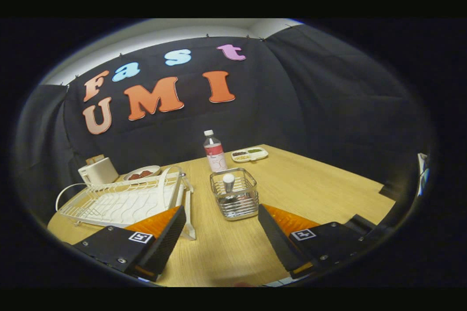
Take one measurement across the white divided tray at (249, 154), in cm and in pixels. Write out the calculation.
Physical size ≈ 15.6 cm
Opposite edges: (231, 157), (267, 152)
Apparent size = √((267 − 231)² + (157 − 152)²) = 36 px
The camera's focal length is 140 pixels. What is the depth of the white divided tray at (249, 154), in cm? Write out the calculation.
Distance from the camera = focal length × physical size / apparent size = 140 × 15.6 / 36 = 60.7 cm
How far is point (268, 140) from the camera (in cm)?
82.2
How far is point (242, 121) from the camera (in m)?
0.780
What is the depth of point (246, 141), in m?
0.812
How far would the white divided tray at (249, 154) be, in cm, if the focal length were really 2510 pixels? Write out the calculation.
Distance from the camera = focal length × physical size / apparent size = 2510 × 15.6 / 36 = 1087.7 cm
